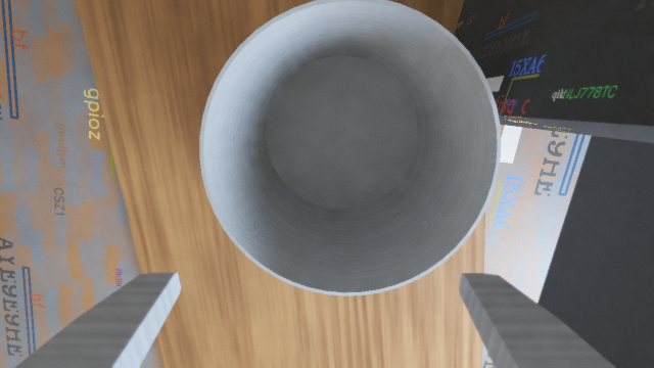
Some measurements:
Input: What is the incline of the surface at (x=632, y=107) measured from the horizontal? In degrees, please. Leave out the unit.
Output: 90
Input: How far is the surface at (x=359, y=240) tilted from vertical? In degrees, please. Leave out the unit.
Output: 2
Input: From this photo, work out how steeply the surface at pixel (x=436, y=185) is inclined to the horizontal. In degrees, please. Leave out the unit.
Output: 88
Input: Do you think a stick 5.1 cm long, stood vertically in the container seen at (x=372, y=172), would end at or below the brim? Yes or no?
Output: Yes.
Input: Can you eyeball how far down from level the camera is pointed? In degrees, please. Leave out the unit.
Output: 77
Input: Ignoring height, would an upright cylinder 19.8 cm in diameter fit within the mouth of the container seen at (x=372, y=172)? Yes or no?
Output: No.
